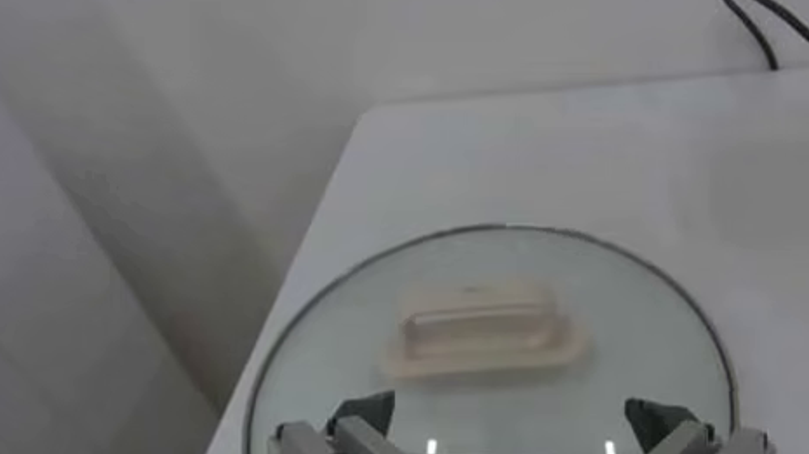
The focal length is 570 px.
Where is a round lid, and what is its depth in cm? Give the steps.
Position in the image: (515, 367)
Edges: (259, 378), (706, 321)
Size in pixels = √((706 − 259)² + (378 − 321)²) = 451 px
Real size ≈ 27.7 cm
Distance = focal length × real size ÷ size in pixels = 570 × 27.7 ÷ 451 = 35.0 cm
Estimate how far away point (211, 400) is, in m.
1.039
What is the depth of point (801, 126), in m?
0.532
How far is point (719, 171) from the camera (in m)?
0.488
